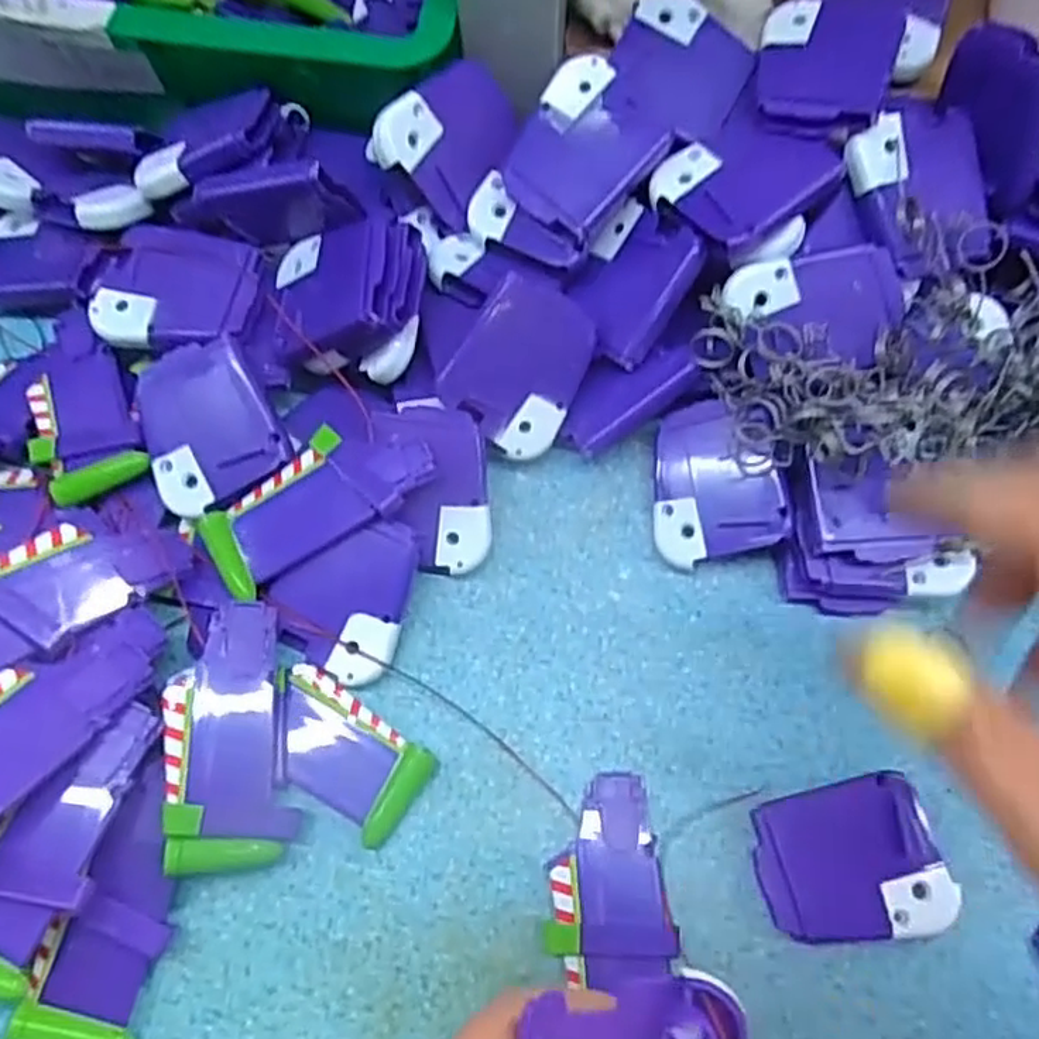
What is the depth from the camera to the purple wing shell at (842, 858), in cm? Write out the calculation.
Edges: (758, 883), (959, 885)
Physical size parallel to the image plane ≈ 7.0 cm
Apparent size = √((959 - 758)² + (885 - 883)²) = 201 px
Focal length ≈ 840 px
Depth = focal length × physical size / apparent size = 840 × 7.0 / 201 = 29.3 cm
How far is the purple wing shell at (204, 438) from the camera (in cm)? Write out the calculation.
Edges: (165, 353), (235, 498)
Physical size parallel to the image plane ≈ 6.2 cm
Apparent size = √((235 - 165)² + (498 - 353)²) = 161 px
Depth = focal length × physical size / apparent size = 840 × 6.2 / 161 = 32.3 cm
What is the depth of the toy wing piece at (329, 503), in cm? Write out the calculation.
Edges: (216, 573), (420, 443)
Physical size parallel to the image plane ≈ 9.2 cm
Apparent size = √((420 - 216)² + (573 - 443)²) = 242 px
Depth = focal length × physical size / apparent size = 840 × 9.2 / 242 = 31.9 cm
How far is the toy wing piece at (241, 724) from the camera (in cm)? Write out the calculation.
Edges: (233, 603), (233, 871)
Physical size parallel to the image plane ≈ 9.5 cm
Apparent size = 871 - 603 = 268 px
Depth = focal length × physical size / apparent size = 840 × 9.5 / 268 = 29.8 cm
